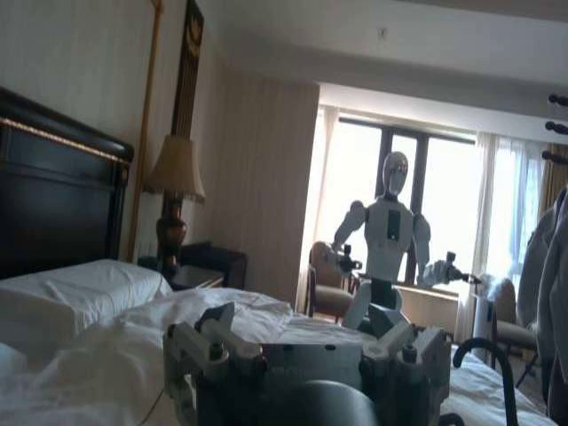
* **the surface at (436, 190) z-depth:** 15 feet
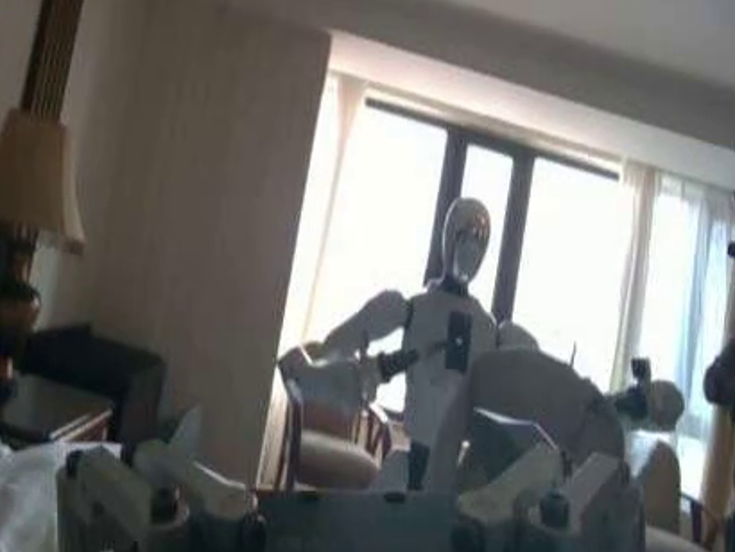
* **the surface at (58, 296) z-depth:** 9 feet
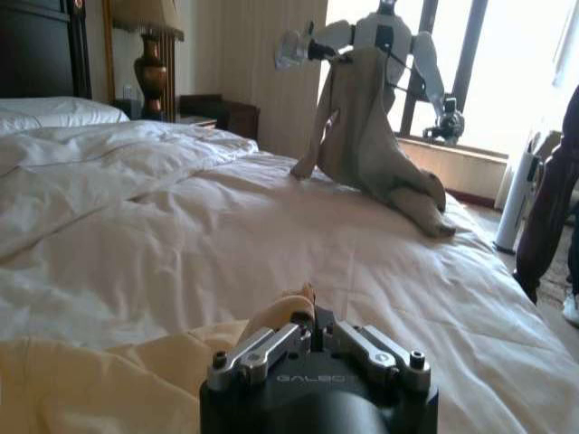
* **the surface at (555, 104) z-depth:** 11 feet
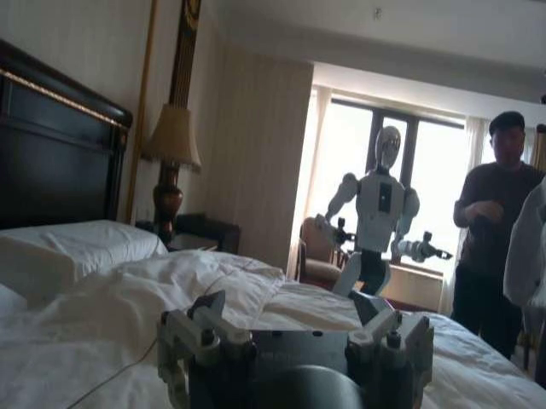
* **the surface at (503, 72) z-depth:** 10 feet
